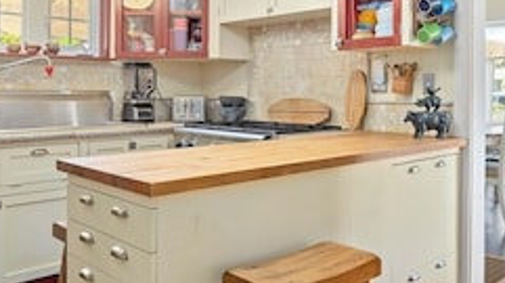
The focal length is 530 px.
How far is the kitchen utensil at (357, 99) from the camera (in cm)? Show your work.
Opposite edges: (359, 68), (354, 130)
Physical size: about 35.8 cm
Apparent size = sqrt((359 - 354)^2 + (130 - 68)^2) = 62 px
Distance from the camera = focal length * physical size / apparent size = 530 * 35.8 / 62 = 306.0 cm
